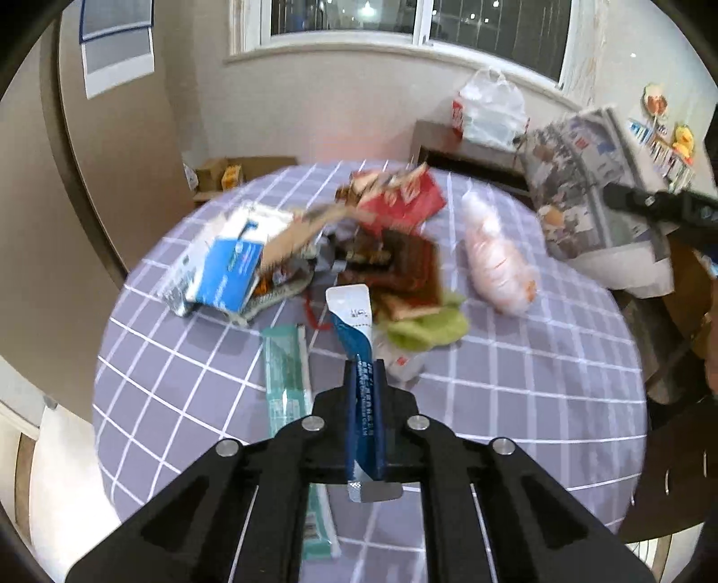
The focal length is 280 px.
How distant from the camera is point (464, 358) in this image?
188 millimetres

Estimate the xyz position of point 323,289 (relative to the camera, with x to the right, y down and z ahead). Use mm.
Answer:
(-30, -8, 221)

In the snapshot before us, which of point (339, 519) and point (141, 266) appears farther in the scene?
point (141, 266)

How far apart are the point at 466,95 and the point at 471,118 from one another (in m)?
0.091

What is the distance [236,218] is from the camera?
0.206 m

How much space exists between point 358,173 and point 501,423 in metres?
0.270

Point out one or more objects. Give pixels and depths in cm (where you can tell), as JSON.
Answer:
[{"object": "red packet", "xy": [404, 197], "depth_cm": 27.1}, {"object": "blue-and-white carton", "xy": [229, 269], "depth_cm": 17.6}, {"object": "round desk", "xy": [516, 404], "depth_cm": 16.4}, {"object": "long teal packet", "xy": [287, 381], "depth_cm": 16.7}, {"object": "torn brown paper bag", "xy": [404, 274]}, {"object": "pale pink-and-orange bag", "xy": [494, 260], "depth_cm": 19.9}]

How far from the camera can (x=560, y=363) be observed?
0.608 feet

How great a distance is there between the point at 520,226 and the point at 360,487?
35.7 centimetres

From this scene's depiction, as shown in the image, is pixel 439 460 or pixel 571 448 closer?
pixel 439 460

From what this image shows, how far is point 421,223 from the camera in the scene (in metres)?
0.289

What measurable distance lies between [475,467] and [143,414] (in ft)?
0.659

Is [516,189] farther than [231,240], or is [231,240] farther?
[516,189]

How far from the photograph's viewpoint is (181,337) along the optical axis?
180mm

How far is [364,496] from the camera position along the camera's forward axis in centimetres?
8.7

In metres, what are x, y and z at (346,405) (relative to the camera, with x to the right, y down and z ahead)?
(-0.005, 0.036, 0.090)

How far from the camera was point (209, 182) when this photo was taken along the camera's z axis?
3.386ft

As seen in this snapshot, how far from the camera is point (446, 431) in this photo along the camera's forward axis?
0.243ft
